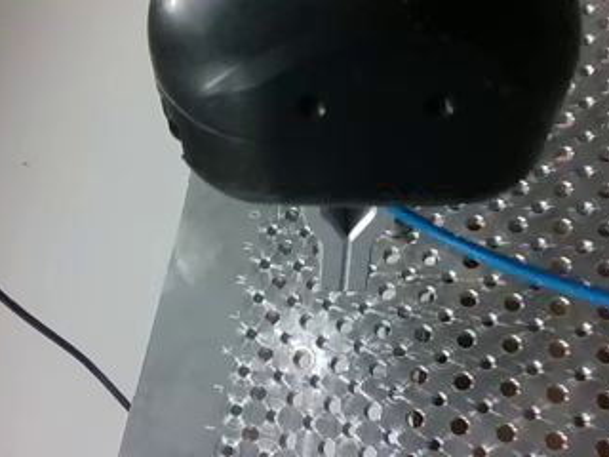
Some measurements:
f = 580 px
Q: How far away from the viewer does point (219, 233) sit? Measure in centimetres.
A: Its depth is about 34.4 centimetres.
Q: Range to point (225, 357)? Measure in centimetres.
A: Estimated at 31.4 centimetres.
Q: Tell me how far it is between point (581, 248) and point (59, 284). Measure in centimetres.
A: Just about 30.2 centimetres.
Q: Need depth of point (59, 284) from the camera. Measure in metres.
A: It's about 0.366 metres away.
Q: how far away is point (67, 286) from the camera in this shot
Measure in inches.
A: Depth: 14.3 inches.
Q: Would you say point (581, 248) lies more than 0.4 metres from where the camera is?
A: nope
